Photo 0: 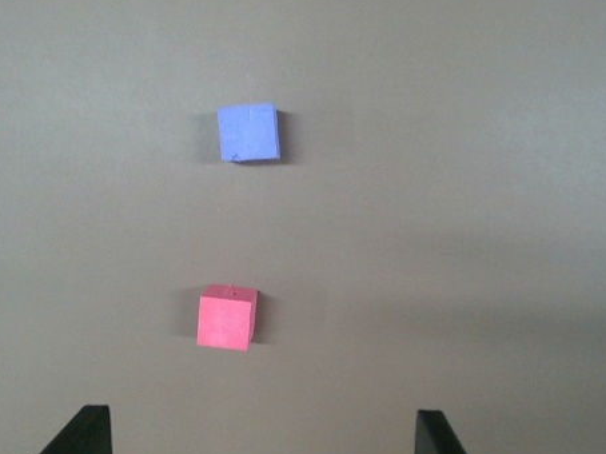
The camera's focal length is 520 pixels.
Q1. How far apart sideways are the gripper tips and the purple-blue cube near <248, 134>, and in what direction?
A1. Something like 43 millimetres left.

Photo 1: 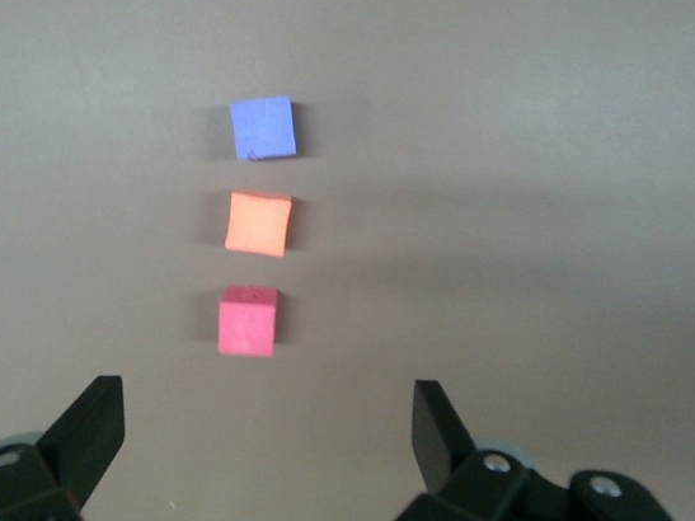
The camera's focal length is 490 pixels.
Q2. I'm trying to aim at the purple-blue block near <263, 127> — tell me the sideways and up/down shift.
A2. Go 28 millimetres left and 128 millimetres up.

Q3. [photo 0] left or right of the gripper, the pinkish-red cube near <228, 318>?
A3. Should be left.

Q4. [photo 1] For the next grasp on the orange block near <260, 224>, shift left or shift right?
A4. Easy: left.

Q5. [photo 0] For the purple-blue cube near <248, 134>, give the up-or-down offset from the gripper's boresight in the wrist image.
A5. 146 millimetres up relative to the gripper axis.

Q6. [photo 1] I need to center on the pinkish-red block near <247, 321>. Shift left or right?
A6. I'm going with left.

